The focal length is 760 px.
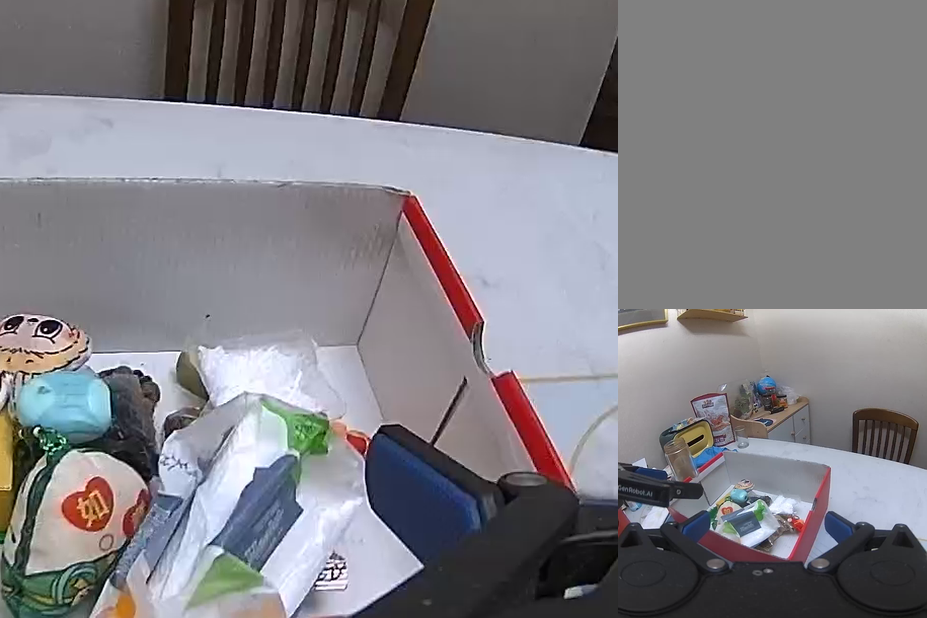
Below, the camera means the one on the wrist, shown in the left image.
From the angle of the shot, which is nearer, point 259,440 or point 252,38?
point 259,440

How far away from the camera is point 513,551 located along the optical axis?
0.283ft

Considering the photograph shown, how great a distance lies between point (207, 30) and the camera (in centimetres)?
117.0

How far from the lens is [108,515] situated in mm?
271

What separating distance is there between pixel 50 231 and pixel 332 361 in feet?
0.58

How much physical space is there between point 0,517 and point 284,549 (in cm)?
12.0

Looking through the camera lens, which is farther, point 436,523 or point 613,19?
point 613,19

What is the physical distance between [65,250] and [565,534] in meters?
0.30

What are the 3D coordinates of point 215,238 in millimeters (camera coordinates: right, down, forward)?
(-46, -35, 370)

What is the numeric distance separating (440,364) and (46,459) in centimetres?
18.2

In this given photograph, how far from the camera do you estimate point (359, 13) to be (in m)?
1.24

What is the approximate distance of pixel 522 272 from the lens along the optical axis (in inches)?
21.66

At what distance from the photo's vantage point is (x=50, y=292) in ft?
1.19

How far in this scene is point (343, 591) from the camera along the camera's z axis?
0.33 m

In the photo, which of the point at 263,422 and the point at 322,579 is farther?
the point at 322,579

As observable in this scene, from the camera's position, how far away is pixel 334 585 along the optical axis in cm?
32.2

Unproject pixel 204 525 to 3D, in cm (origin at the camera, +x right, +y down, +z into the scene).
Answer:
(-3.3, 7.3, 24.6)

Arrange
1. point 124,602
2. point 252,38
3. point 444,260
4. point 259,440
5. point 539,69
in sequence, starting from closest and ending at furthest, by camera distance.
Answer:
1. point 124,602
2. point 259,440
3. point 444,260
4. point 252,38
5. point 539,69

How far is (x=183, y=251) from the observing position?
37.0 centimetres

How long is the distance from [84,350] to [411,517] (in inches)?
9.16

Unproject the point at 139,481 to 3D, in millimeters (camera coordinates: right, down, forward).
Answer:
(-66, 70, 296)

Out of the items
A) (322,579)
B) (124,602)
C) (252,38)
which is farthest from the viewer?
(252,38)

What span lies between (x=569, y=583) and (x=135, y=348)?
1.099ft
